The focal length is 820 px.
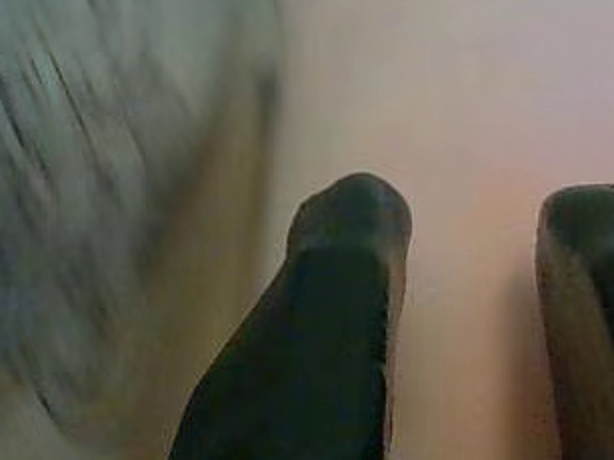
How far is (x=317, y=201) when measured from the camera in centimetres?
12.7

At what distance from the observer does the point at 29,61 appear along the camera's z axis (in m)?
0.13

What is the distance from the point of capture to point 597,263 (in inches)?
2.92

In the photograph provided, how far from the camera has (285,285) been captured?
83mm

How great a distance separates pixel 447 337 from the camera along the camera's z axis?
0.11 m

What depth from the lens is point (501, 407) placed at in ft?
0.34

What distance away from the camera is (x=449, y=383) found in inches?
4.24
